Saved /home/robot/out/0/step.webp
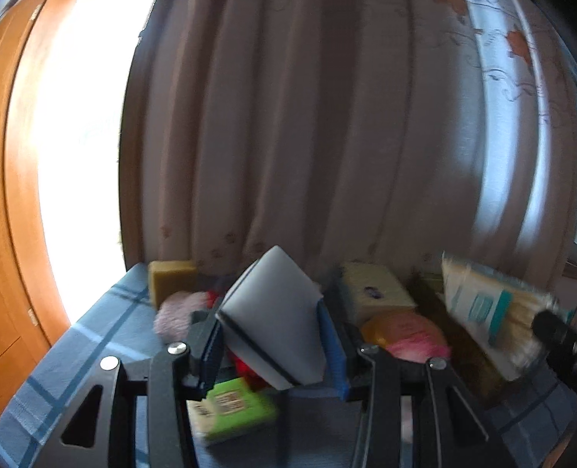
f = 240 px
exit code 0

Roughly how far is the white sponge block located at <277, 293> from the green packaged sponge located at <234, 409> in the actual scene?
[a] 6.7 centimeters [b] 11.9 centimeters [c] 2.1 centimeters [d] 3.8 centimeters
b
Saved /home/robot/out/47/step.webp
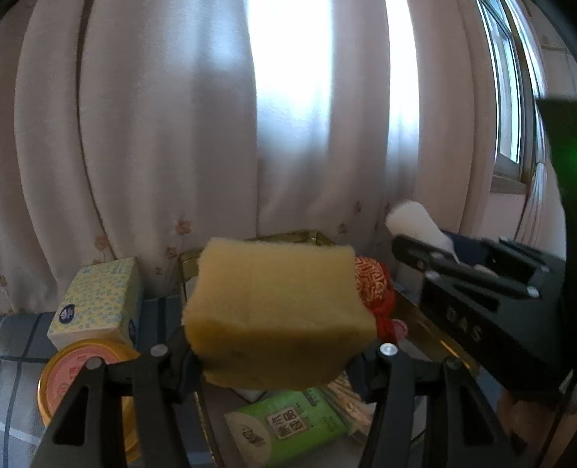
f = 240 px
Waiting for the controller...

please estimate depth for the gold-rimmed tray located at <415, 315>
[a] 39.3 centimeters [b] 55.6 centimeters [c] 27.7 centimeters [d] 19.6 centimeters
d
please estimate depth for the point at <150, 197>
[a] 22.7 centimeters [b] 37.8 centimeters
a
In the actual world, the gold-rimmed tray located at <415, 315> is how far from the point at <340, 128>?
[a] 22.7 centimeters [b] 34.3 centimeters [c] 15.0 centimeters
a
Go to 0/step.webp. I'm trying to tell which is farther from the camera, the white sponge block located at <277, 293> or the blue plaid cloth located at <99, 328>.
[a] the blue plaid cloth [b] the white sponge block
a
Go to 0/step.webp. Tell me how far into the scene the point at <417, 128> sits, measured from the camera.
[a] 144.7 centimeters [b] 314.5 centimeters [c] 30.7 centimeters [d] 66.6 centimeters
c
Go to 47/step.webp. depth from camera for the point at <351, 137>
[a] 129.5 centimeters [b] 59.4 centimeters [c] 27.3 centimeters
c
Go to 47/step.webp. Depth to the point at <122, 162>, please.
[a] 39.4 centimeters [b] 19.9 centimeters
b
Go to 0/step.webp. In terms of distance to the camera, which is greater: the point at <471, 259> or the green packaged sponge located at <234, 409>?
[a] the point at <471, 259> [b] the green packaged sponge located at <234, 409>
a
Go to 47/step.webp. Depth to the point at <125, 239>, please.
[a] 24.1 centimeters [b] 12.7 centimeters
a
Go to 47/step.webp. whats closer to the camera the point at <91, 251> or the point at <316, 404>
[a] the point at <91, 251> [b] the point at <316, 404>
b
